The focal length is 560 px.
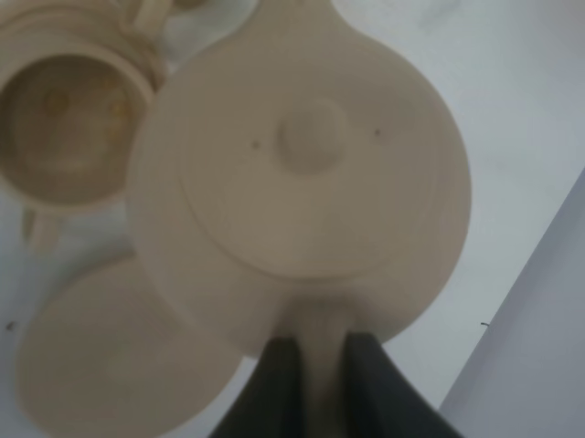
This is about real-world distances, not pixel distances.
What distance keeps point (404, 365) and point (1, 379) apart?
0.258 metres

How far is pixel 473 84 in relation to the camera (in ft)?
1.036

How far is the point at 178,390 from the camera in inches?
11.21

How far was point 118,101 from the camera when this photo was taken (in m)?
0.211

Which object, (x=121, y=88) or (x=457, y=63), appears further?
(x=457, y=63)

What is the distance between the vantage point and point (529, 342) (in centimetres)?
43.1

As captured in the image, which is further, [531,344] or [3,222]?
[531,344]

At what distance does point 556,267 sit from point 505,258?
0.055m

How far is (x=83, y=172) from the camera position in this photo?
206 mm

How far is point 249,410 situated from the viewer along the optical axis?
8.7cm

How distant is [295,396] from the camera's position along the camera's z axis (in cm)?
9.9

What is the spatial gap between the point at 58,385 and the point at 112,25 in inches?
6.12

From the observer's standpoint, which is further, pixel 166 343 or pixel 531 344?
pixel 531 344

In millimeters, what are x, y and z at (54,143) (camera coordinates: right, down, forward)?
(-87, -27, 203)

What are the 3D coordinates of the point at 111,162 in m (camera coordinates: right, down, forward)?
(-0.069, -0.021, 0.210)

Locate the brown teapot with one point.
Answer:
[366, 210]

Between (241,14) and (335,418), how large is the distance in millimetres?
177

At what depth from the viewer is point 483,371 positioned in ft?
1.465
